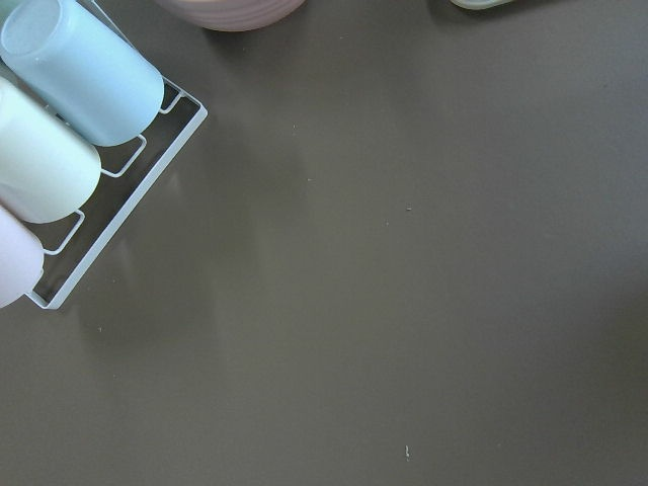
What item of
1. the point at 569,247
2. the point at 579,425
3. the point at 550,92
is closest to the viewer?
the point at 579,425

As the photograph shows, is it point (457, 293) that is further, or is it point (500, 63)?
point (500, 63)

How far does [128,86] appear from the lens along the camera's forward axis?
1.044ft

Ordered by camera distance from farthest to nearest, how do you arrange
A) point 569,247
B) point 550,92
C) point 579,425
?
point 550,92 > point 569,247 > point 579,425

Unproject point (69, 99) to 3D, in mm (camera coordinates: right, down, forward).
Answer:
(-165, -95, 304)

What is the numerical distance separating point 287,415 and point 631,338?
10.77 inches

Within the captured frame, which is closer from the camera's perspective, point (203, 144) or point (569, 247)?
point (569, 247)

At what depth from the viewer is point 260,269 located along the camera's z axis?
402mm

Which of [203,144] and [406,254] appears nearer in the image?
[406,254]

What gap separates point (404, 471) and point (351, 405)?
0.062 m

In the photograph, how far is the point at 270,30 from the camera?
44.2 centimetres

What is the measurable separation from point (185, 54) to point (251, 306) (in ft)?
0.817

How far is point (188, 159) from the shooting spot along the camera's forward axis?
428 millimetres

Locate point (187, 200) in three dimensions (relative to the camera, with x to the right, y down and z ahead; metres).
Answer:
(-0.122, -0.040, 0.421)

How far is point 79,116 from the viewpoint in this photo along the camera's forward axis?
31.8 centimetres

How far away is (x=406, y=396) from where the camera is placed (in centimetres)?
37.1

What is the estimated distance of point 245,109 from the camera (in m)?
0.431

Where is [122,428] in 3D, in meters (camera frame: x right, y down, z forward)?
(-0.169, 0.152, 0.392)

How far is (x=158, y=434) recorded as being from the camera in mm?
387

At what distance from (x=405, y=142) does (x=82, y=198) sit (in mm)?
260

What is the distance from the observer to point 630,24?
0.403m

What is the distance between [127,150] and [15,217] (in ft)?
0.410

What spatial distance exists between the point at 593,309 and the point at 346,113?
258mm
